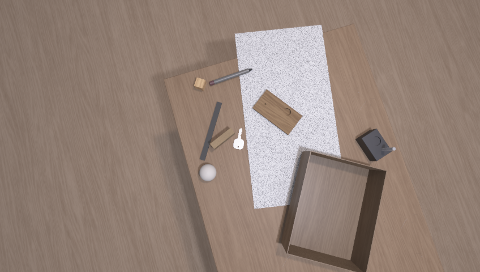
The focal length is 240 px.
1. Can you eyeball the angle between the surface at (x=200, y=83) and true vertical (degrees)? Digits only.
90
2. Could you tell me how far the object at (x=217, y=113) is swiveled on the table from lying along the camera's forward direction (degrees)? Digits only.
14
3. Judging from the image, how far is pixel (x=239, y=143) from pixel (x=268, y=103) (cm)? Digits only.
12.2
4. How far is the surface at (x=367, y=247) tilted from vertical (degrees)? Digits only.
1
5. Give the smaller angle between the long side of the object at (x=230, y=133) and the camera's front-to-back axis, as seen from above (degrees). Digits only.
50
